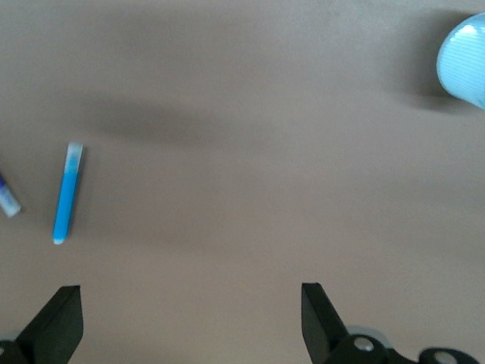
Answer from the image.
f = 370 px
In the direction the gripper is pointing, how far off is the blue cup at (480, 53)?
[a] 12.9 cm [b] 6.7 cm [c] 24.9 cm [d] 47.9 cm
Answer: [a] 12.9 cm
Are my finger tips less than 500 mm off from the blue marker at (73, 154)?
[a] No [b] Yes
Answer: [b] Yes
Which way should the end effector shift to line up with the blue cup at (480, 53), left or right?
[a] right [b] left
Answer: [a] right
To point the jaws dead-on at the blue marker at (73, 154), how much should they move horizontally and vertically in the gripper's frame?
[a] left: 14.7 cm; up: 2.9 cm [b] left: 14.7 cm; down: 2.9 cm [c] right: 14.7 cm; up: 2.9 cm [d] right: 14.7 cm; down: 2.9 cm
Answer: [a] left: 14.7 cm; up: 2.9 cm
